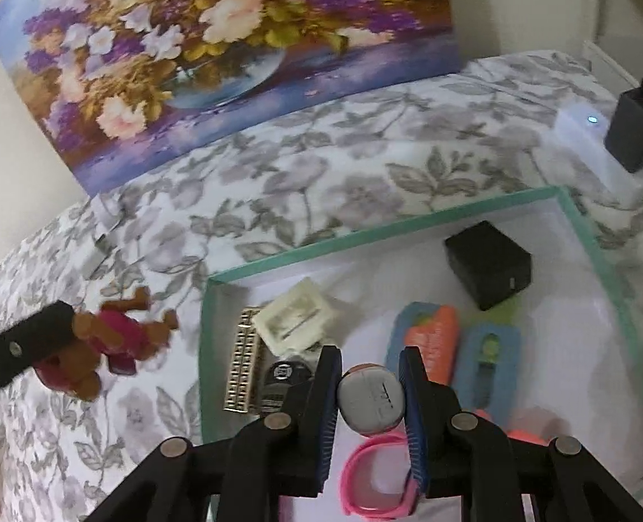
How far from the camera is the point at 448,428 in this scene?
0.070m

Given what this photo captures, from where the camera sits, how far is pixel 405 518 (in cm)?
16.5

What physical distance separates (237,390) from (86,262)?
0.302 meters

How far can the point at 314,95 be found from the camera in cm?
38.8

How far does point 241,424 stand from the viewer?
228mm

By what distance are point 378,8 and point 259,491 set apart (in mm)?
413

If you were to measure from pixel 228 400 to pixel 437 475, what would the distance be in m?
0.197

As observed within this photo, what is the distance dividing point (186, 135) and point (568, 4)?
23.40 inches

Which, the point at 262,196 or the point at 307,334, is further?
the point at 262,196

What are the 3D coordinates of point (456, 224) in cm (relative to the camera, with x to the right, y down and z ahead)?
(9.9, -2.8, 24.1)

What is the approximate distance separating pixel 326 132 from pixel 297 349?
244mm

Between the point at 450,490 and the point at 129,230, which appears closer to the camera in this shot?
the point at 450,490

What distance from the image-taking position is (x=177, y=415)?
9.92 inches

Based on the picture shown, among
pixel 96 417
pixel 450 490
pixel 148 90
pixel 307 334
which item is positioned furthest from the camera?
pixel 148 90

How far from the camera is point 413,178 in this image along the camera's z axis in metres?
0.292

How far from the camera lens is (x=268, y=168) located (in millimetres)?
358

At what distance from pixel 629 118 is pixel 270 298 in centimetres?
32.6

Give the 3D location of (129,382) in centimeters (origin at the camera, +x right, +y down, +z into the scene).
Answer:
(-19.2, 11.6, 28.4)

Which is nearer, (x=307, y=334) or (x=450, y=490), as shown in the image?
(x=450, y=490)

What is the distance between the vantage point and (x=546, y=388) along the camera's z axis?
0.174 m

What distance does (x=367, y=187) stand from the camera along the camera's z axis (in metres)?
0.302

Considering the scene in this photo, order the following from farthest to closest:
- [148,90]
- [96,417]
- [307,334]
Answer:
[148,90]
[96,417]
[307,334]

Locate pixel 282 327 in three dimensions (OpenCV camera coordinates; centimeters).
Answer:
(-2.7, 4.5, 22.8)
